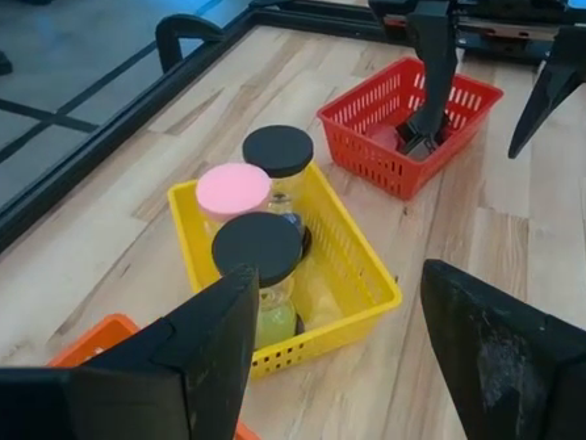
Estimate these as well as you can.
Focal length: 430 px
(1) With respect to the picture, does the red basket @ x=380, y=103 head down or up to reach the pink cylinder @ x=234, y=185?
Solution: down
(2) Left or right: which way does the yellow basket @ x=346, y=286 travel to reach the pink cylinder @ x=234, y=185 in this shot?
Solution: left
(3) Is the red basket @ x=380, y=103 left or right of the fingertips from this viewpoint?
Solution: right
(4) Would you say the red basket @ x=380, y=103 is closer to the viewer than the pink cylinder @ x=234, y=185, or farther from the viewer?
Solution: farther
(5) When the red basket @ x=380, y=103 is moved to the yellow basket @ x=346, y=286, is the motion up or down in the image?
Solution: down
